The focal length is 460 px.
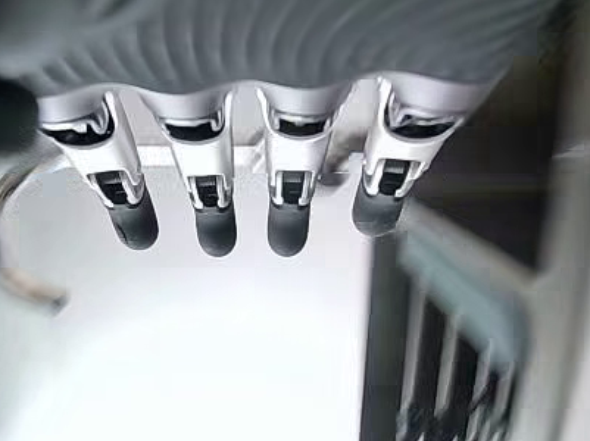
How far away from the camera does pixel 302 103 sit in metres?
0.101

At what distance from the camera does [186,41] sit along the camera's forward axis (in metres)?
0.063

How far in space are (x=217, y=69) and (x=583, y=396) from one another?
0.176 metres

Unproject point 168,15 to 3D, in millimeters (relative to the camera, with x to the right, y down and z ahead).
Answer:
(-16, -25, 58)

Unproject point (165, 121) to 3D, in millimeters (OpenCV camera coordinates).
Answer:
(-30, -23, 107)

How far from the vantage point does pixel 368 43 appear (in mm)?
72

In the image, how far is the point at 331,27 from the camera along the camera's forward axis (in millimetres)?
68

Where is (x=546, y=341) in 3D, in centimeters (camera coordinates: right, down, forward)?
(9.9, 4.9, 19.6)

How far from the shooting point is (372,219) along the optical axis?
16.1 centimetres

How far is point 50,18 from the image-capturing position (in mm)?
51

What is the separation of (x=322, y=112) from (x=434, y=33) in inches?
1.57

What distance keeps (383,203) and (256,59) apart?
0.091 meters

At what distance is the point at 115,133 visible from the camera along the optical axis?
0.386ft

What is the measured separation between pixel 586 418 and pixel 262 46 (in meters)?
0.177

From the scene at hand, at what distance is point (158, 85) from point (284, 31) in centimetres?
2.0

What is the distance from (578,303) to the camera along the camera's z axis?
0.181 m

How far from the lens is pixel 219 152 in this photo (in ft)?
0.438

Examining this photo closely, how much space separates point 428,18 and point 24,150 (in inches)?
2.32
